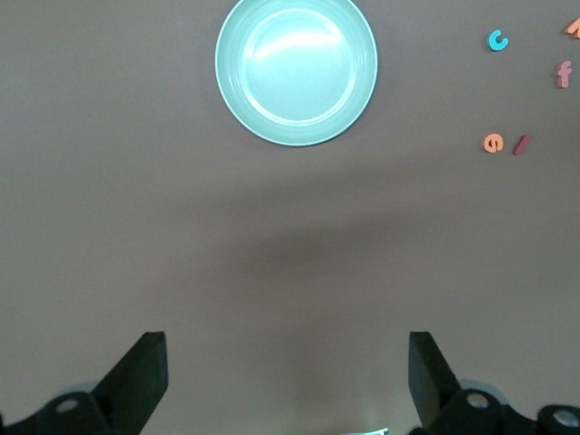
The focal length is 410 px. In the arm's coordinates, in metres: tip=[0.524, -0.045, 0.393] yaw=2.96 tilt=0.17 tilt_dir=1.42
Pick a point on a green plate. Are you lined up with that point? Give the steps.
Green plate: at (296, 53)
Spot straight below the gripper: (305, 157)
Error right in the image: about -0.008 m
Error up in the image: about 0.132 m
Image right, in the arm's axes = (cos(yaw), sin(yaw)) = (cos(2.96), sin(2.96)) = (-0.984, 0.181)
Image up, in the arm's axes = (-sin(yaw), cos(yaw)) = (-0.181, -0.984)
Move = error right * image right + error up * image up = -0.008 * (-0.984, 0.181) + 0.132 * (-0.181, -0.984) = (-0.016, -0.131) m
Target = tip + move = (0.524, -0.045) + (-0.016, -0.131) = (0.508, -0.176) m
Length of the move = sqrt((-0.016)^2 + (-0.131)^2) = 0.132 m
Lined up (within 0.02 m)? 0.132 >= 0.02, so no
